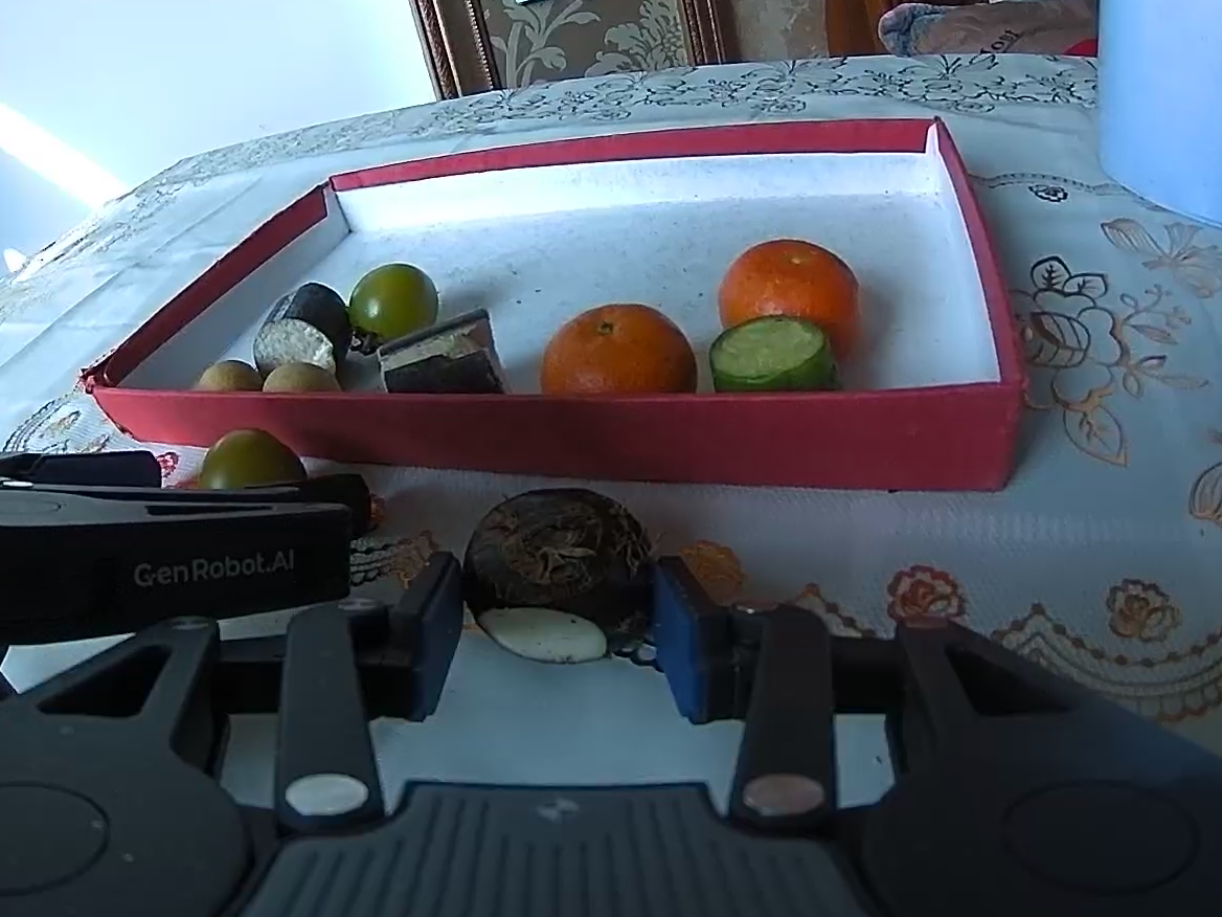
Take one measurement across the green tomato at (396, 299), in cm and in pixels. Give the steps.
True size ≈ 3.4 cm
Edge pixels: (349, 316), (434, 286)
Apparent size = √((434 − 349)² + (316 − 286)²) = 90 px
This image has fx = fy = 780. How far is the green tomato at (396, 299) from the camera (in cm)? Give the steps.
Depth = focal length × true size / apparent size = 780 × 3.4 / 90 = 29.5 cm
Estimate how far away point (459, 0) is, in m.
0.88
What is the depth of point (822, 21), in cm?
110.6
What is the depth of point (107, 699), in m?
0.07
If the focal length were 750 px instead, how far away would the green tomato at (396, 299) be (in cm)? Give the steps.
Depth = focal length × true size / apparent size = 750 × 3.4 / 90 = 28.3 cm
